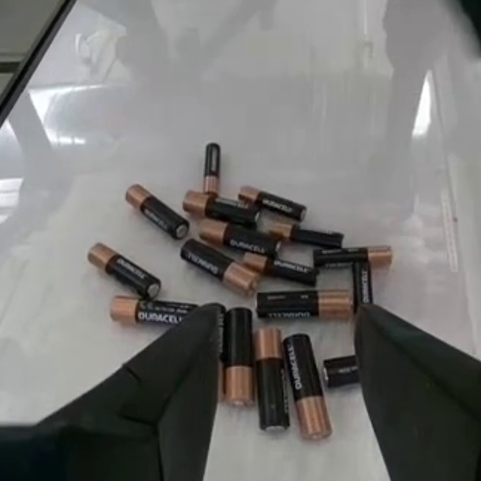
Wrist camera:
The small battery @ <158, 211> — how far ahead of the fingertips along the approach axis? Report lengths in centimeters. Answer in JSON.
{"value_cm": 18.9}
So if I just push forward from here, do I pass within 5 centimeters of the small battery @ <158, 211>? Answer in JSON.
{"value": false}
